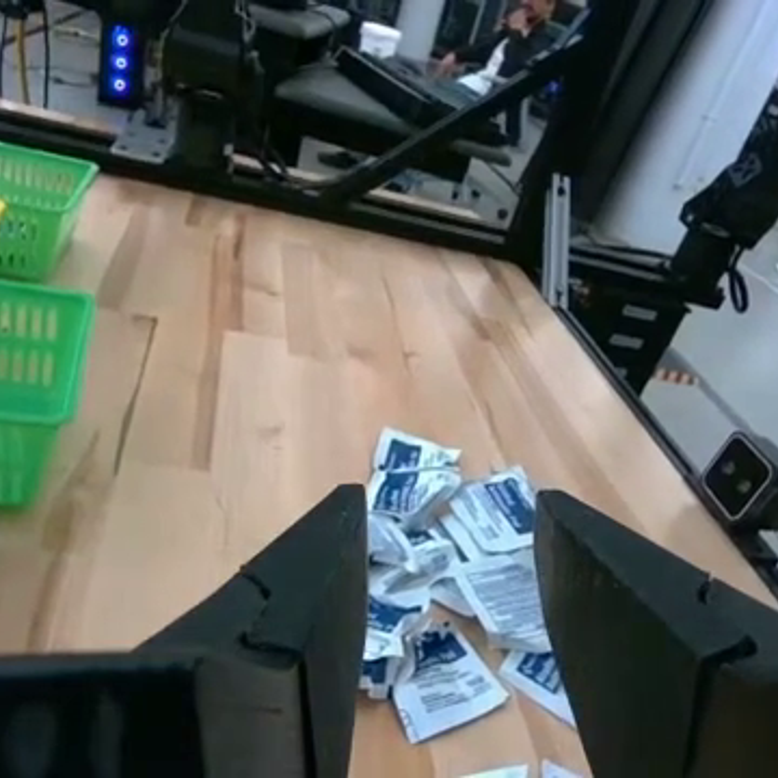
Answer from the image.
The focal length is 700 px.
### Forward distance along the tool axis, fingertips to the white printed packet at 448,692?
The white printed packet at 448,692 is 13 cm ahead.

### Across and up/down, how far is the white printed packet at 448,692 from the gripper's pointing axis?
Shift 1 cm right and 16 cm down.

